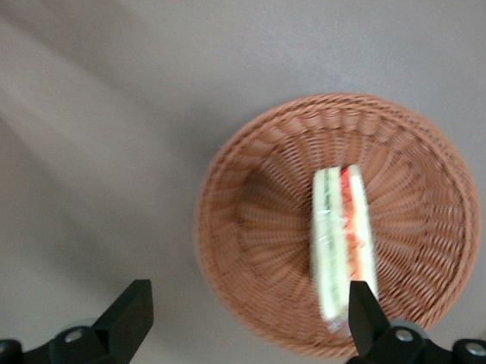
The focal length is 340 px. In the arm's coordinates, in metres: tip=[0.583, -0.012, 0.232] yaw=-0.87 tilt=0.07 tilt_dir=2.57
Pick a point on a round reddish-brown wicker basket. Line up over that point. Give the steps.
Round reddish-brown wicker basket: at (253, 206)
Going straight down, the gripper lands at: (278, 188)
Error right in the picture ≈ -0.029 m
Error up in the picture ≈ -0.022 m
Picture right, in the arm's axes = (cos(yaw), sin(yaw)) = (cos(-0.87), sin(-0.87)) = (0.645, -0.764)
Picture up, in the arm's axes = (-sin(yaw), cos(yaw)) = (0.764, 0.645)
Move = error right × picture right + error up × picture up = -0.029 × (0.645, -0.764) + (-0.022) × (0.764, 0.645) = (-0.036, 0.008) m
Goal = tip + move = (0.583, -0.012) + (-0.036, 0.008) = (0.547, -0.004) m
Length of the move = √((-0.036)² + 0.008²) = 0.037 m
Lined up to begin with (within 0.02 m)? 0.037 ≥ 0.02, so no
